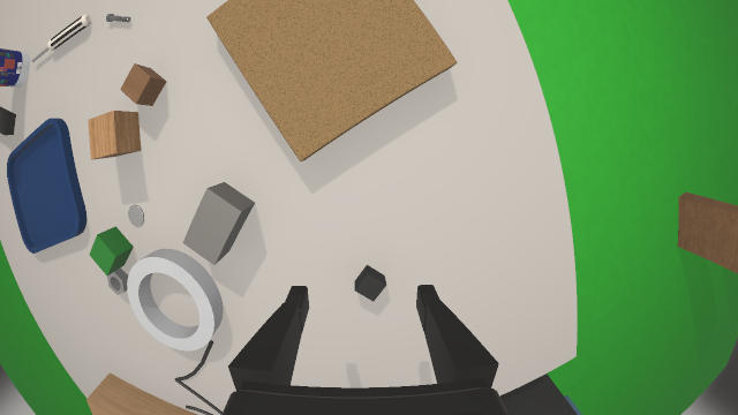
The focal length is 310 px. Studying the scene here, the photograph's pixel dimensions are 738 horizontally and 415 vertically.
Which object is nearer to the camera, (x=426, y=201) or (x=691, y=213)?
(x=426, y=201)

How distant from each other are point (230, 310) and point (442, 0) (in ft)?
1.173

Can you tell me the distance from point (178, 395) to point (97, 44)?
447mm

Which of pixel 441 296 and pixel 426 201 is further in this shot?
pixel 441 296

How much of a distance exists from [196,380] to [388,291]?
10.67 inches

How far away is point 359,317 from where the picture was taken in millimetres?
285

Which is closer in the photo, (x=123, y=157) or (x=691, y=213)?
(x=123, y=157)

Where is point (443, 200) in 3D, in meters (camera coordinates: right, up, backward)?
(0.065, 0.007, -0.264)

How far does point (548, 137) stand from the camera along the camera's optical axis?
0.255 metres

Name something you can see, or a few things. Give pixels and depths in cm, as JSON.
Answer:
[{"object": "block", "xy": [370, 283], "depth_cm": 25.6}, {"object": "box", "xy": [329, 60], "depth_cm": 21.4}, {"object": "cube", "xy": [114, 134], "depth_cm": 19.9}, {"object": "coin", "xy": [136, 214], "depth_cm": 25.1}]

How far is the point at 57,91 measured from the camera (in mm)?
215

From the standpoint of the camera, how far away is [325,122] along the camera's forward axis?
224 mm

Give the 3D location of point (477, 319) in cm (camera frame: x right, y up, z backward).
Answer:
(11.3, -11.7, -29.3)

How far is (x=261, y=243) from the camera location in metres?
0.265

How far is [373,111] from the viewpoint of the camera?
223 mm

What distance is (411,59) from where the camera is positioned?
0.216 meters

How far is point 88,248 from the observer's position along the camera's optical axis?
0.258 metres

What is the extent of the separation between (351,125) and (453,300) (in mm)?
191
